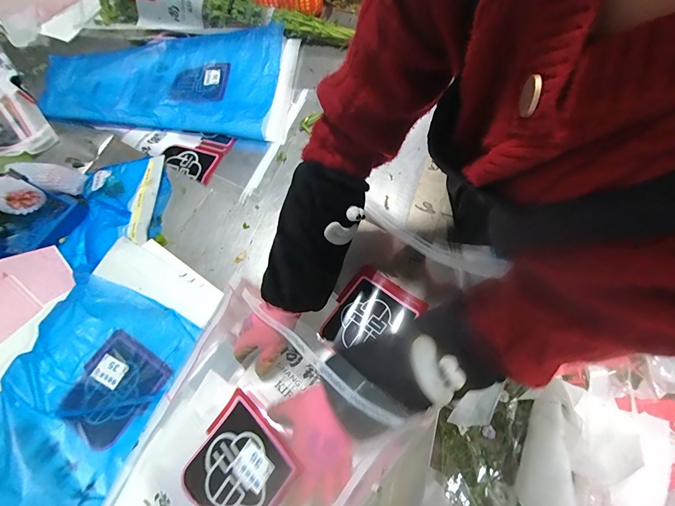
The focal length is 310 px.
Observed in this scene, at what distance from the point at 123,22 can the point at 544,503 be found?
1.902 m

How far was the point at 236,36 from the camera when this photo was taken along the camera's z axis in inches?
31.42

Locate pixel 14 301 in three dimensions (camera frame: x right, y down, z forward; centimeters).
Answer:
(-54.8, 8.3, 52.8)

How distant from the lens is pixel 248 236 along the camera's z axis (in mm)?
583

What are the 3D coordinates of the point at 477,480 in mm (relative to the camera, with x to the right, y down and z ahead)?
(475, 773, 1057)

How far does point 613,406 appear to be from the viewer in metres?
1.093

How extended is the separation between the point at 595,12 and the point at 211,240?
0.576 metres

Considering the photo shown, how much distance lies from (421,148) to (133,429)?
0.674m

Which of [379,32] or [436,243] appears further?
[436,243]

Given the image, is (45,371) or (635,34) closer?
(635,34)

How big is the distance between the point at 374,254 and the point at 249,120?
15.38 inches

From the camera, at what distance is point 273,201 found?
2.005ft

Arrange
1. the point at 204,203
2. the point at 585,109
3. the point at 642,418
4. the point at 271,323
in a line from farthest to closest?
1. the point at 642,418
2. the point at 204,203
3. the point at 271,323
4. the point at 585,109

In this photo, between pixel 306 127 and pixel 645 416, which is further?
pixel 645 416

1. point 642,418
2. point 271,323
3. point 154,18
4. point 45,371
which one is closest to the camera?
point 271,323

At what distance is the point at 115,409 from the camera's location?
0.454 m

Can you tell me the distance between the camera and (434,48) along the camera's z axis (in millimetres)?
266

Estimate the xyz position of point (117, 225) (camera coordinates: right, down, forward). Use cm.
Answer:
(-40.8, -5.0, 57.8)

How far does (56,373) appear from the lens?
46.6 cm

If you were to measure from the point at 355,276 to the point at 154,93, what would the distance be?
2.092ft

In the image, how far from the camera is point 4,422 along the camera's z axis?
43.8 cm

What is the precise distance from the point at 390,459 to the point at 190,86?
0.858m

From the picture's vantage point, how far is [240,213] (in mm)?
605
